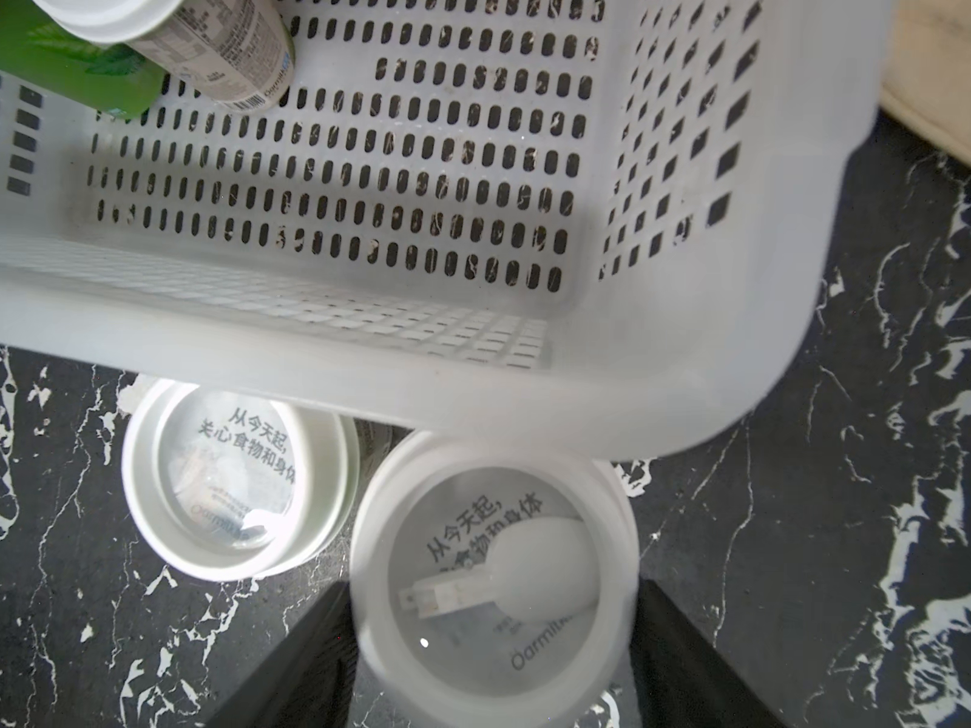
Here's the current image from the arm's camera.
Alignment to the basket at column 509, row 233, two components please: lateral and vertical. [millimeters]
Slide 5 millimetres to the right and 57 millimetres up.

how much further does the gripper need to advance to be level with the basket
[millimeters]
Roughly 126 millimetres ahead of the tips.

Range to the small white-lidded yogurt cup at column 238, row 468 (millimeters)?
Roughly 133 millimetres from the viewpoint.

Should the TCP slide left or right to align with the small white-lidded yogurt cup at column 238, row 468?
That's left.

